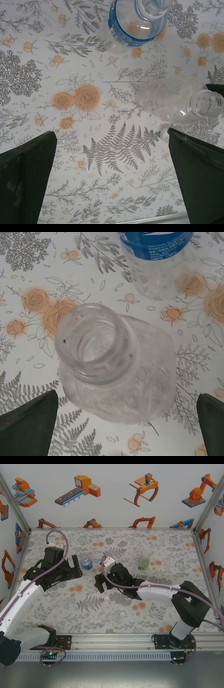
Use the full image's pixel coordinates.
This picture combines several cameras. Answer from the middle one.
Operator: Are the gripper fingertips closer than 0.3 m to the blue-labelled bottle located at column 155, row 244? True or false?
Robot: true
